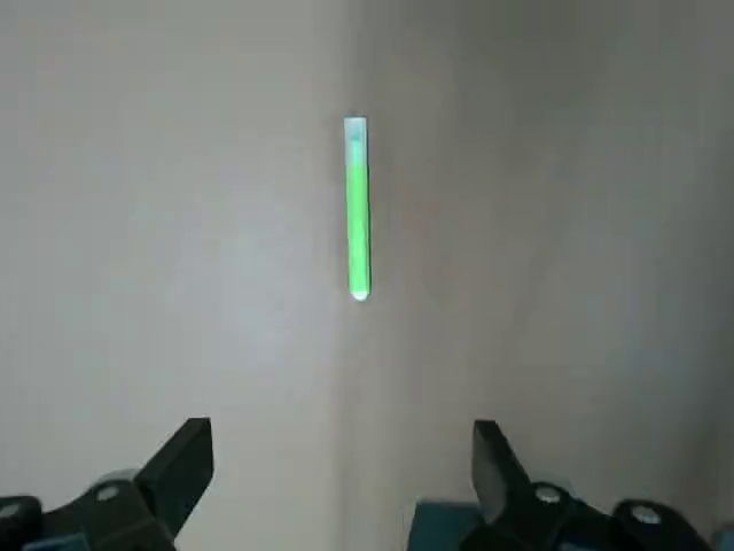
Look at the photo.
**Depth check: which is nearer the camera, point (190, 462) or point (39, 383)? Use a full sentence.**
Of the two, point (190, 462) and point (39, 383), the one nearest the camera is point (190, 462).

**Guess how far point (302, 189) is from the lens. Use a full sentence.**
Point (302, 189) sits 32.9 cm from the camera.

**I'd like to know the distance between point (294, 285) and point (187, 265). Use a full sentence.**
Point (294, 285) and point (187, 265) are 8.4 cm apart.

